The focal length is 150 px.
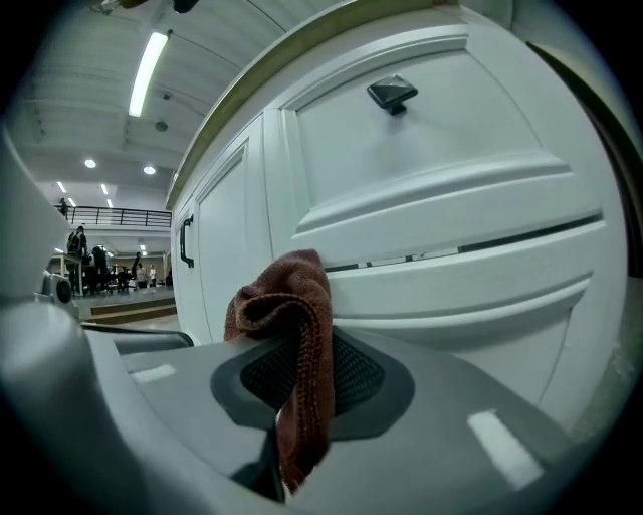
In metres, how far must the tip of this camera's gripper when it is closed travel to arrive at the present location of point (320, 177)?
0.12

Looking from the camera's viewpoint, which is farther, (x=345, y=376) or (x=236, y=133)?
(x=236, y=133)

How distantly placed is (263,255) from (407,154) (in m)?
0.15

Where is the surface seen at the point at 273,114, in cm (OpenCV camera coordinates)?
(-6.0, -17.6, 14.8)

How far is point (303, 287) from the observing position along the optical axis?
10.1cm

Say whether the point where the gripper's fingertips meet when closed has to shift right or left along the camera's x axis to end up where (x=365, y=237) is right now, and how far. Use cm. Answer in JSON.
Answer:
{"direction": "right", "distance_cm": 3.7}

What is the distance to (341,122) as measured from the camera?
11.0cm

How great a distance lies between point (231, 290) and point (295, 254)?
154mm

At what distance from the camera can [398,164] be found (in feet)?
0.30

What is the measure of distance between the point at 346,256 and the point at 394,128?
10.6 centimetres

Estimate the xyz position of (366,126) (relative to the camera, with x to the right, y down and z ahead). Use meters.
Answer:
(0.037, -0.103, 0.100)

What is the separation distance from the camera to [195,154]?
0.937ft

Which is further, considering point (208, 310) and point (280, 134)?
point (208, 310)

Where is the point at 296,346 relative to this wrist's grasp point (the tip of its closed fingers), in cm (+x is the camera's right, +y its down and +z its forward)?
(-0.9, 0.9, -1.7)

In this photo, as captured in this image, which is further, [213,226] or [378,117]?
[213,226]

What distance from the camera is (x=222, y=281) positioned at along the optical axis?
0.713 feet

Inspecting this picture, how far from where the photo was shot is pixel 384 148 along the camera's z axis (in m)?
0.10

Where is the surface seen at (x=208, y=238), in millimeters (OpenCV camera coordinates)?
(-212, -26, 247)

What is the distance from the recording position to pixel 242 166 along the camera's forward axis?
18.6 centimetres

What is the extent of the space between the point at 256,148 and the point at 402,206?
0.19 meters

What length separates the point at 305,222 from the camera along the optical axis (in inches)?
4.90

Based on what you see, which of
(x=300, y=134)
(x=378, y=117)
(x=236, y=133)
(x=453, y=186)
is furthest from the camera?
(x=236, y=133)

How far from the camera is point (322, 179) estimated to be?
0.397 ft

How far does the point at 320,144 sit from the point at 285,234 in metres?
0.09

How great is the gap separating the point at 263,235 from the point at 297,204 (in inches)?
2.05

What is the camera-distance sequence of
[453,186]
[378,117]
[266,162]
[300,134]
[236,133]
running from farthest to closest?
[236,133], [266,162], [300,134], [378,117], [453,186]

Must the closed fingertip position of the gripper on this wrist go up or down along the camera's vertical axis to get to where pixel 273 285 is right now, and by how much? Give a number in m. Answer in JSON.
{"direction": "up", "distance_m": 0.030}
